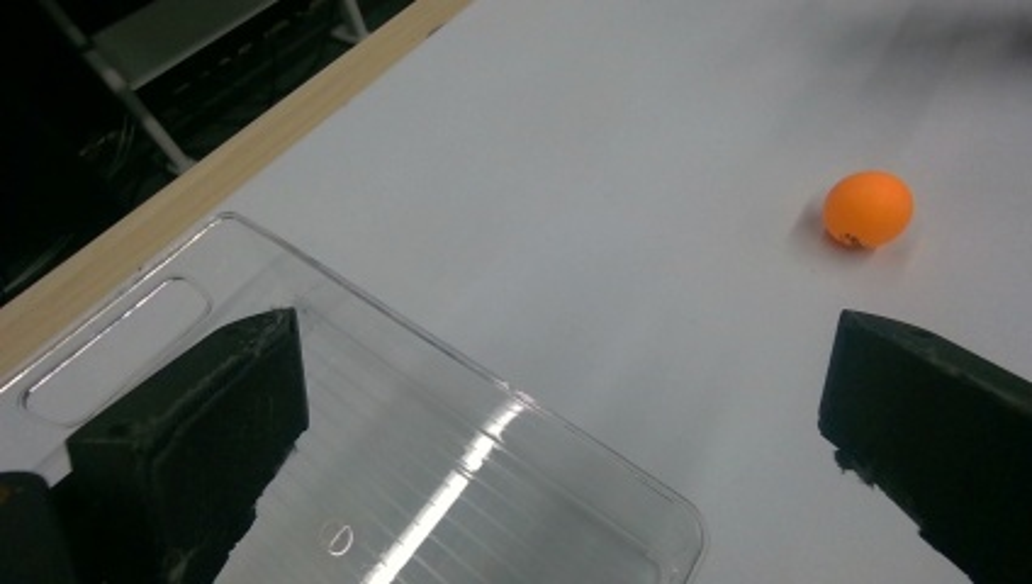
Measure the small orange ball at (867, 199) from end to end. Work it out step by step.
Physical span ≈ 3.9 cm
Edge pixels: (867, 171), (867, 246)
Apparent span = 246 - 171 = 75 px
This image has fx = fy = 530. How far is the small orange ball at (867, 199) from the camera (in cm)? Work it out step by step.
Depth = focal length * physical span / apparent span = 530 * 3.9 / 75 = 27.6 cm
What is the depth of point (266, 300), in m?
0.331
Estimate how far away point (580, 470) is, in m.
0.244
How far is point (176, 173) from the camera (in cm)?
151.8
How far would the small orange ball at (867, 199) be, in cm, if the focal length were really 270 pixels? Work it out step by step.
Depth = focal length * physical span / apparent span = 270 * 3.9 / 75 = 14.0 cm
